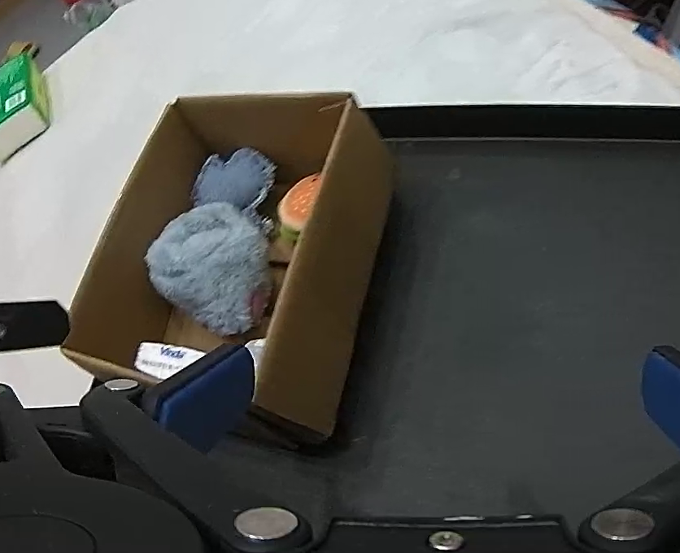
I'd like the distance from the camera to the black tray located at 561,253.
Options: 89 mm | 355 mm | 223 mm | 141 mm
355 mm
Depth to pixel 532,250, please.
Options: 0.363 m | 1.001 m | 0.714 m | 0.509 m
0.363 m
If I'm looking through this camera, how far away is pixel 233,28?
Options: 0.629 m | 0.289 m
0.629 m
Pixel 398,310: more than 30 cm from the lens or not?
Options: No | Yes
Yes
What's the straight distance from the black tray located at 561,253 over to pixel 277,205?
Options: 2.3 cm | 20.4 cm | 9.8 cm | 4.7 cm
20.4 cm
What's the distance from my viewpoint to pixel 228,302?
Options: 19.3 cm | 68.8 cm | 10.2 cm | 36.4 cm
36.4 cm
